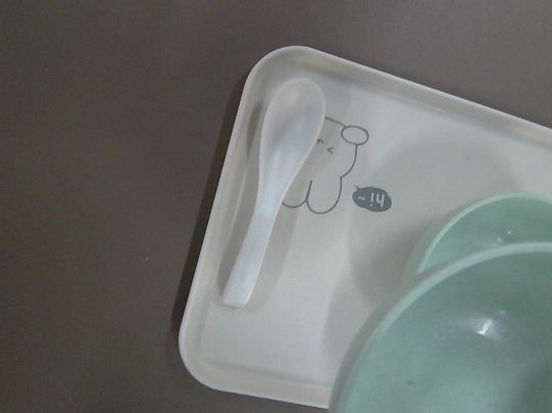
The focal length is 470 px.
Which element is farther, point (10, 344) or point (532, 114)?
point (532, 114)

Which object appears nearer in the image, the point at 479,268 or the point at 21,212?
the point at 479,268

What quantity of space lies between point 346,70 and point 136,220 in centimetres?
16.4

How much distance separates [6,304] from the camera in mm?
291

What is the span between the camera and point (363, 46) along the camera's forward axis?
31.0 centimetres

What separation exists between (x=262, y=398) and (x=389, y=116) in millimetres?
208

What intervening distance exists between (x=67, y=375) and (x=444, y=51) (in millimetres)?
324

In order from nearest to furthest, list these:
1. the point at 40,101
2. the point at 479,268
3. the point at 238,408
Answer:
the point at 479,268, the point at 40,101, the point at 238,408

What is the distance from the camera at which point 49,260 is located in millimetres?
292

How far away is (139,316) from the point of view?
0.304m

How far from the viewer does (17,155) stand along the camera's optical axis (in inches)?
11.19

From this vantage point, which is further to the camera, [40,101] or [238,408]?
[238,408]

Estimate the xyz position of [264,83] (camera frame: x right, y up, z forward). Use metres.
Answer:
(-0.007, 0.078, 0.297)

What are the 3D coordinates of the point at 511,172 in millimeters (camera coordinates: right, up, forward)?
(170, 24, 334)

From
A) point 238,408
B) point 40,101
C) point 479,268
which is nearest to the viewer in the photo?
point 479,268

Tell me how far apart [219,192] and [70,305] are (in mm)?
115

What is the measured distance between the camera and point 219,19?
294mm

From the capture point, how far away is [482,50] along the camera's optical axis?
324mm

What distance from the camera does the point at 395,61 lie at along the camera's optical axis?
31.5 centimetres

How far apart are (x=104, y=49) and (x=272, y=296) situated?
0.186 meters

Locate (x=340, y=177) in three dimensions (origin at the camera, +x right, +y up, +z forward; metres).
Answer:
(0.043, 0.019, 0.314)

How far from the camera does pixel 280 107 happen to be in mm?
286

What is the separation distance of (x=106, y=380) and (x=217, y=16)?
23.9 cm
